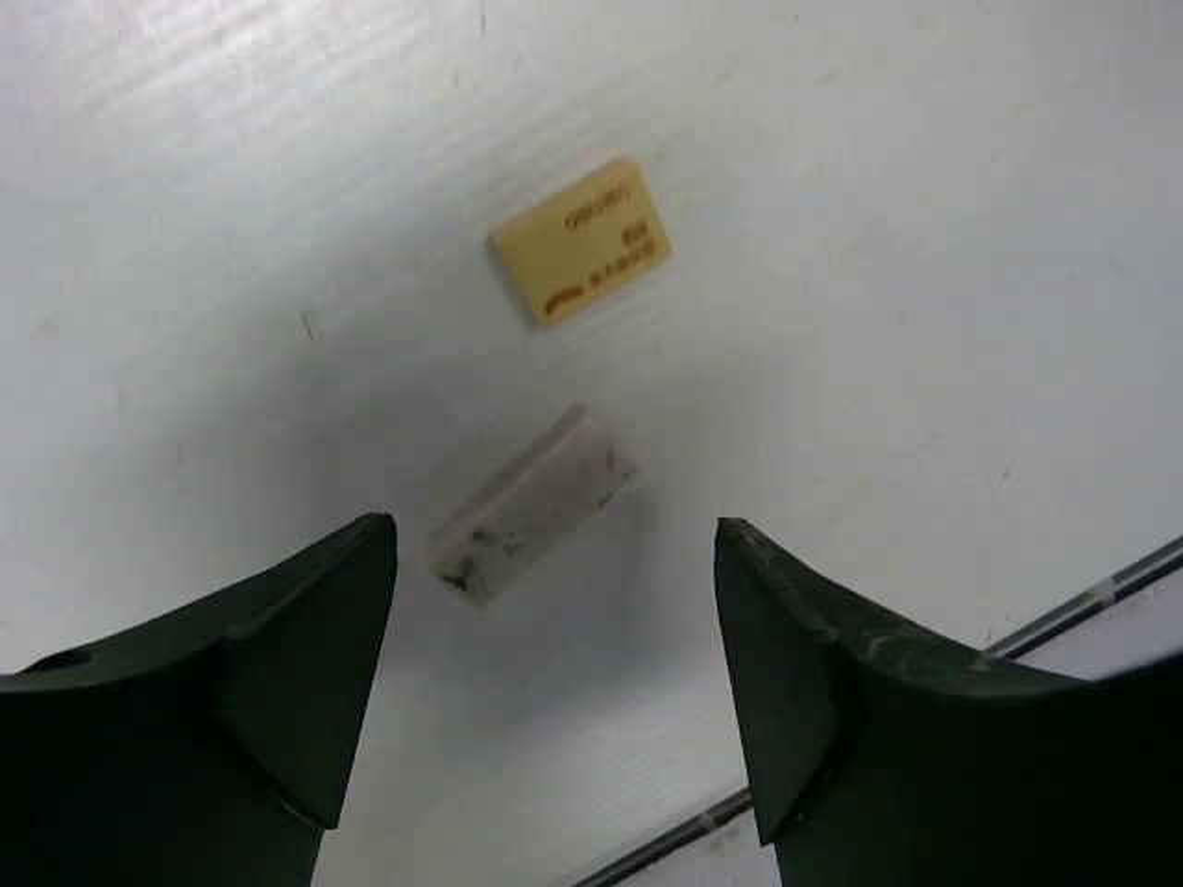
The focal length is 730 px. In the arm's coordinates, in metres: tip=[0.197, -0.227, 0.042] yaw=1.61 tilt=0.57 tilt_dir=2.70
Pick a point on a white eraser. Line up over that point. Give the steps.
White eraser: pixel (536, 503)
Where the gripper would land: (529, 489)
Gap right in the image ≈ 0.002 m
Gap up in the image ≈ -0.004 m
Image right, in the arm's axes = (cos(yaw), sin(yaw)) = (cos(1.61), sin(1.61)) = (-0.039, 0.999)
Image up, in the arm's axes = (-sin(yaw), cos(yaw)) = (-0.999, -0.039)
Move = gap right × image right + gap up × image up = 0.002 × (-0.039, 0.999) + (-0.004) × (-0.999, -0.039) = (0.004, 0.002) m
New position = tip + move = (0.197, -0.227) + (0.004, 0.002) = (0.201, -0.225) m
Distance to move = √(0.004² + 0.002²) = 0.004 m
Already lined up (within 0.02 m)? 0.004 < 0.02, so yes
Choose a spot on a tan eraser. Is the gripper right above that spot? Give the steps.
Tan eraser: pixel (579, 241)
Where the gripper would land: (529, 489)
Gap right in the image ≈ 0.011 m
Gap up in the image ≈ 0.056 m
Image right, in the arm's axes = (cos(yaw), sin(yaw)) = (cos(1.61), sin(1.61)) = (-0.039, 0.999)
Image up, in the arm's axes = (-sin(yaw), cos(yaw)) = (-0.999, -0.039)
Move = gap right × image right + gap up × image up = 0.011 × (-0.039, 0.999) + 0.056 × (-0.999, -0.039) = (-0.056, 0.009) m
New position = tip + move = (0.197, -0.227) + (-0.056, 0.009) = (0.141, -0.218) m
Distance to move = √((-0.056)² + 0.009²) = 0.057 m
Lined up (within 0.02 m)? 0.057 ≥ 0.02, so no
